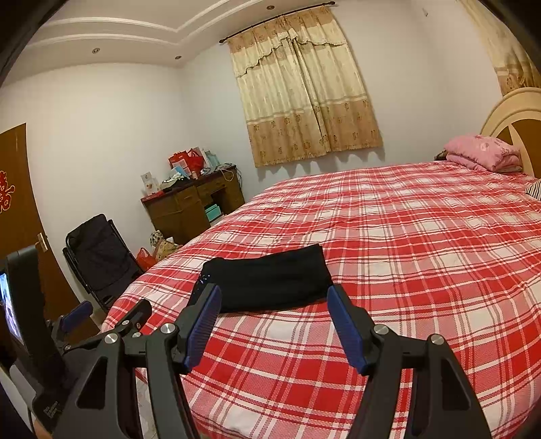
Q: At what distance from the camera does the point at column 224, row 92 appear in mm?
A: 2328
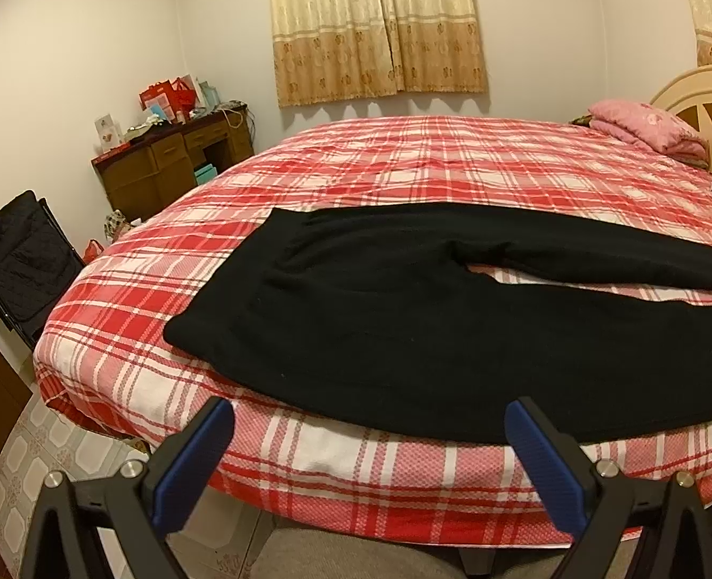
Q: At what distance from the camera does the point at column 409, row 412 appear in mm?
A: 200
